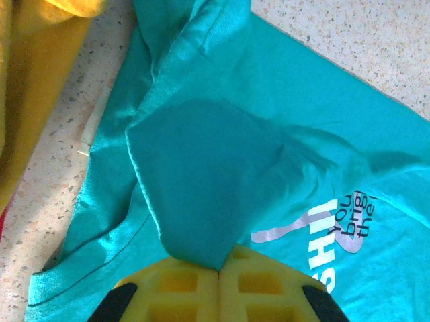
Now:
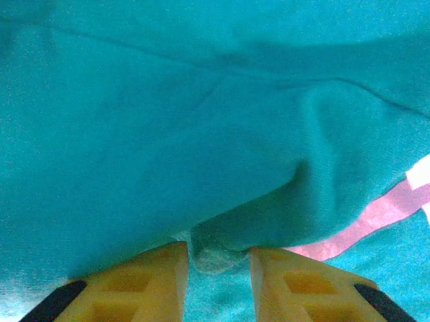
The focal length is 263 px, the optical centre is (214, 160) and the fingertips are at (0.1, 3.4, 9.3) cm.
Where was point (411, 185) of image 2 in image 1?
[308, 214]
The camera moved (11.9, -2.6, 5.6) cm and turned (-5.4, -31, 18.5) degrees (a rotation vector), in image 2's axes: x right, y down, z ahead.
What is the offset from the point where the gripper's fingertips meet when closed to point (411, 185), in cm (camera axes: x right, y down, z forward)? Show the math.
Same point in image 1: (308, 214)
Lens distortion: small
Without the rotation = (308, 214) rotated by (5.4, 31, -18.5) degrees = (547, 130)
Parallax in x = 547 - 411 = 136 px
Pixels from centre = 547 - 214 = 333 px
Depth = (focal length · move right - pixels from centre · move ahead) / parallax = (263 · 11.9 - 333 · 5.6) / 136 = (3129.7 - 1864.8) / 136 = 1264.9 / 136 = 9.3 cm
Right of the camera = (x - centre x) · depth / focal length = (411 - 214) · 9.3 / 263 = 7.0 cm
Down from the camera = (y - centre y) · depth / focal length = (185 - 160) · 9.3 / 263 = 0.9 cm
Offset = (right, down, depth) - fingertips = (7.0, 0.9, 9.3) - (0.1, 3.4, 9.3) = (6.9, -2.5, 0.0) cm
Between the fingers? no
